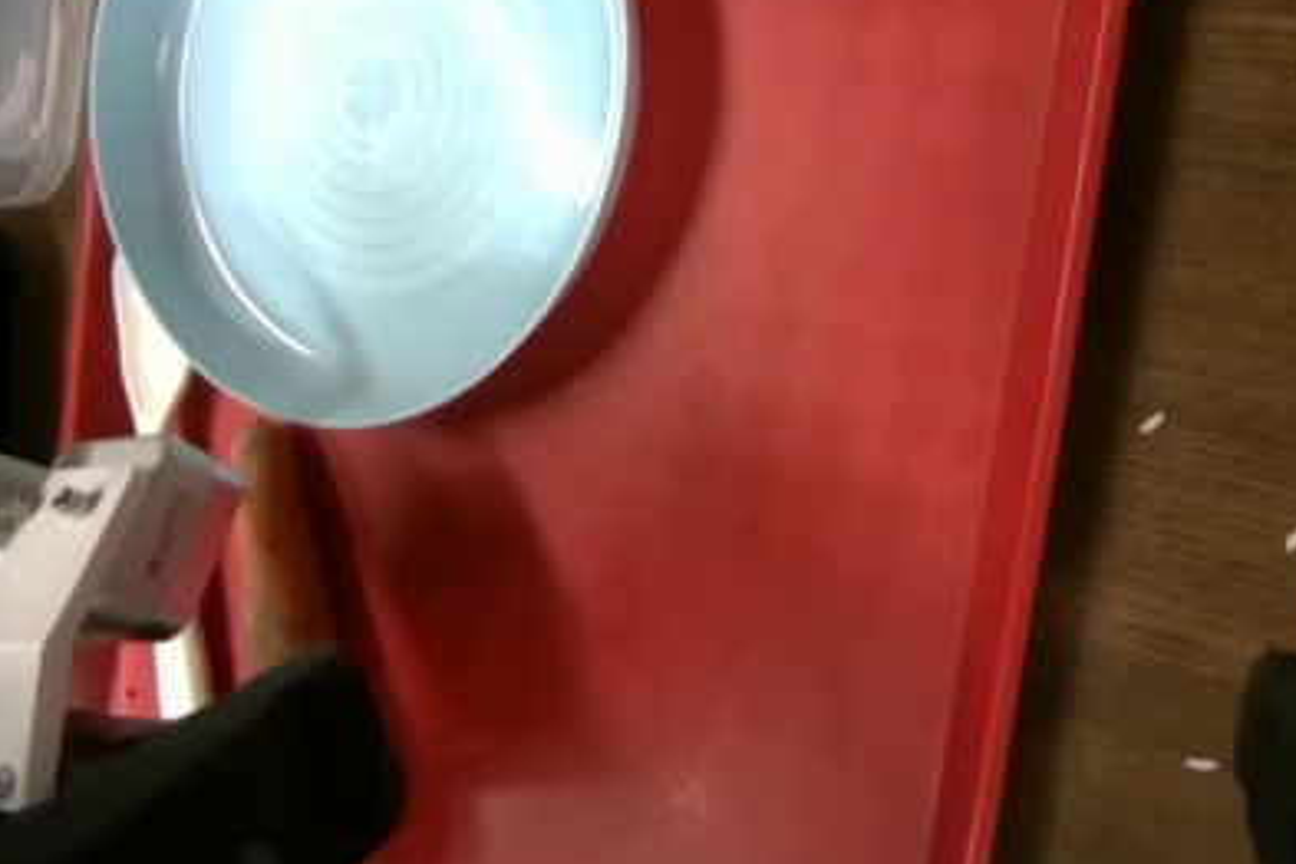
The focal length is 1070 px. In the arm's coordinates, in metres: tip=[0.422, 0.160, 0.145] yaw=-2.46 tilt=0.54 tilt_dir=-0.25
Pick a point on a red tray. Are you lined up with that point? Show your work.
Red tray: pixel (684, 555)
Where the gripper would land: (1024, 472)
Gap right in the picture ≈ -0.087 m
Gap up in the picture ≈ -0.028 m
Picture right, in the arm's axes = (cos(yaw), sin(yaw)) = (cos(-2.46), sin(-2.46)) = (-0.777, -0.630)
Picture up, in the arm's axes = (-sin(yaw), cos(yaw)) = (0.630, -0.777)
Move = gap right · picture right + gap up · picture up = -0.087 · (-0.777, -0.630) + (-0.028) · (0.630, -0.777) = (0.050, 0.077) m
New position = tip + move = (0.422, 0.160) + (0.050, 0.077) = (0.472, 0.237) m
Distance to move = √(0.050² + 0.077²) = 0.092 m
Lined up (within 0.02 m)? 0.092 ≥ 0.02, so no
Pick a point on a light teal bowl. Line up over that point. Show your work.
Light teal bowl: pixel (367, 24)
Where the gripper would land: (1024, 472)
Gap right in the picture ≈ -0.185 m
Gap up in the picture ≈ 0.114 m
Picture right, in the arm's axes = (cos(yaw), sin(yaw)) = (cos(-2.46), sin(-2.46)) = (-0.777, -0.630)
Picture up, in the arm's axes = (-sin(yaw), cos(yaw)) = (0.630, -0.777)
Move = gap right · picture right + gap up · picture up = -0.185 · (-0.777, -0.630) + 0.114 · (0.630, -0.777) = (0.216, 0.028) m
New position = tip + move = (0.422, 0.160) + (0.216, 0.028) = (0.638, 0.188) m
Distance to move = √(0.216² + 0.028²) = 0.218 m
Already lined up (within 0.02 m)? 0.218 ≥ 0.02, so no
